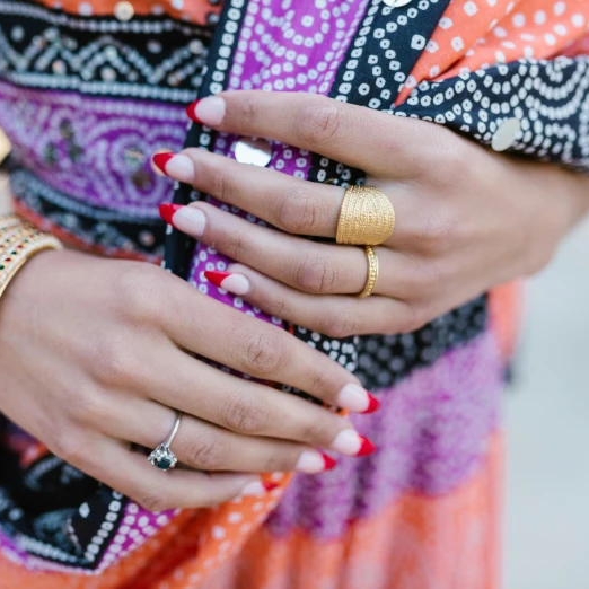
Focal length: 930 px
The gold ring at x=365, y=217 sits 0.291 meters from the camera.
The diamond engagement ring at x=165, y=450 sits 0.307 meters from the camera.
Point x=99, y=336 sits 0.305 meters from the camera.
